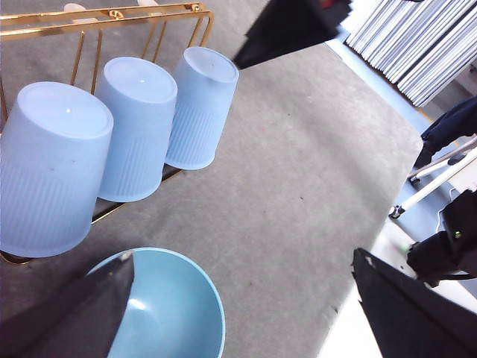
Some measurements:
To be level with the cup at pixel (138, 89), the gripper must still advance 160 mm.
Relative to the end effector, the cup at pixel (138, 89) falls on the left.
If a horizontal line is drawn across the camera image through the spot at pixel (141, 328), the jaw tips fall above it.
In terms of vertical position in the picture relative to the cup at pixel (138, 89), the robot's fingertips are further down.
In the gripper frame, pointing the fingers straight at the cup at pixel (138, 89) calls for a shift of 81 mm left and 44 mm up.
